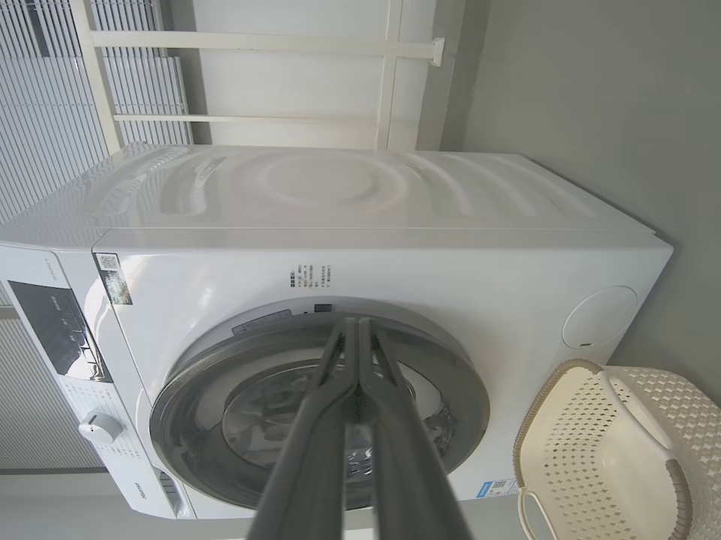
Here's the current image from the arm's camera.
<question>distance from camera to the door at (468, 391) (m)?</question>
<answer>Roughly 0.486 m.</answer>
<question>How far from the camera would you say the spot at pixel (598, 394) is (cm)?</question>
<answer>Roughly 52.2 cm.</answer>
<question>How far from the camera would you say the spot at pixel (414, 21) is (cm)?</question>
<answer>Roughly 120.9 cm.</answer>
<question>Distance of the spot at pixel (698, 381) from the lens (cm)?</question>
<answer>Roughly 45.8 cm.</answer>
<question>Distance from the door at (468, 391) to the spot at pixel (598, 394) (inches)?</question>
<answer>Roughly 8.0 in.</answer>
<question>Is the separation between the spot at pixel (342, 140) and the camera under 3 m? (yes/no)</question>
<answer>Yes.</answer>
